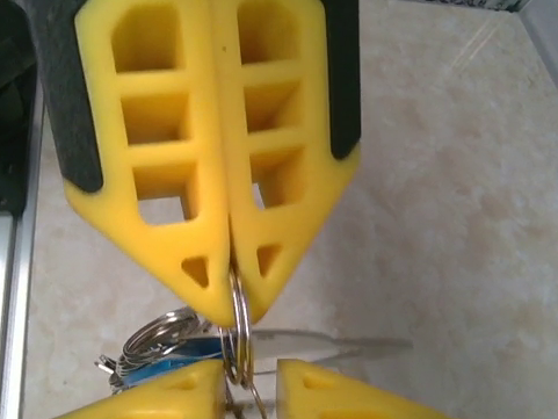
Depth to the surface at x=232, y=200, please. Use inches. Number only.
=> 3
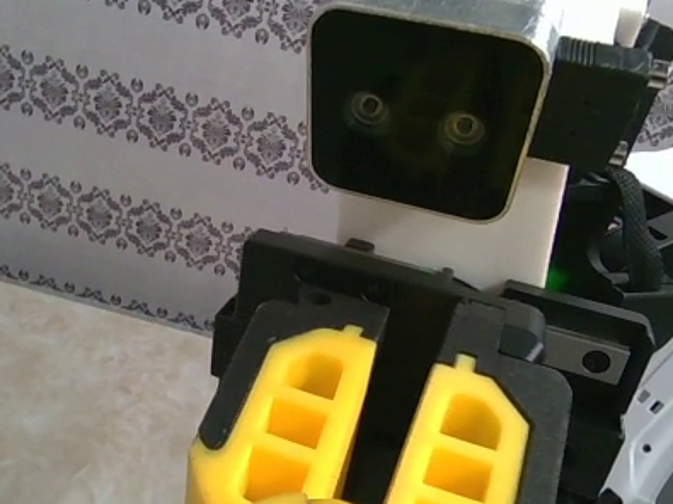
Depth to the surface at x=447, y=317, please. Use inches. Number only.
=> 6
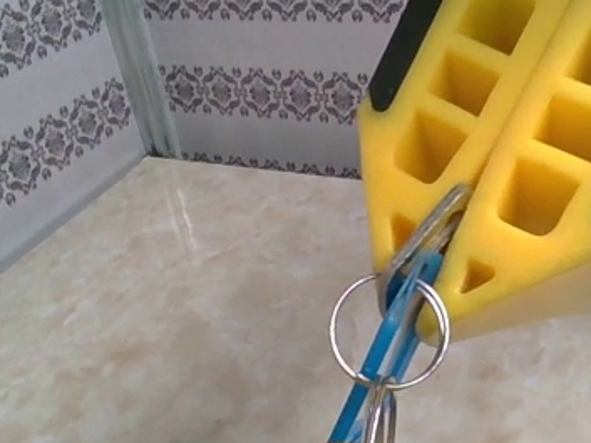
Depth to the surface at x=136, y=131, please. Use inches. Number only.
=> 39
